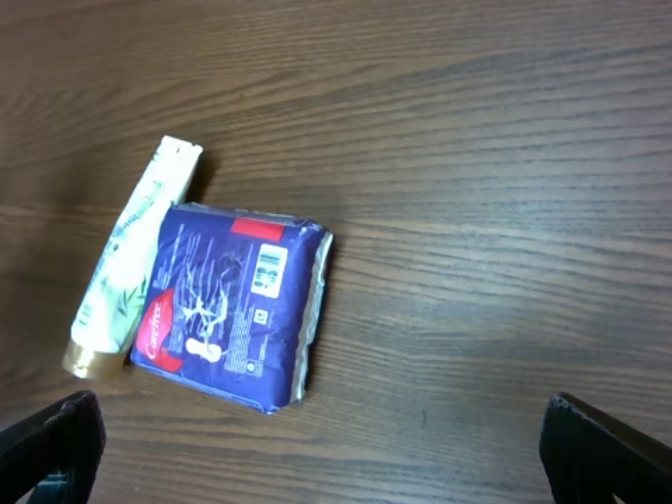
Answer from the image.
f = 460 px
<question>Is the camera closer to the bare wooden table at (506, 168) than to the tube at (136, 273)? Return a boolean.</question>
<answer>True</answer>
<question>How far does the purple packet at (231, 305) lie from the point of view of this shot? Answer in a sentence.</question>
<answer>The distance from the camera to the purple packet at (231, 305) comes out to 0.301 m.</answer>
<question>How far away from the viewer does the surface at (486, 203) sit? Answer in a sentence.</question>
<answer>Measured from the camera, the surface at (486, 203) is 0.311 m away.</answer>
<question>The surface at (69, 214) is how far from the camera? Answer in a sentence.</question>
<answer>The estimated depth of the surface at (69, 214) from the camera is 0.442 m.</answer>
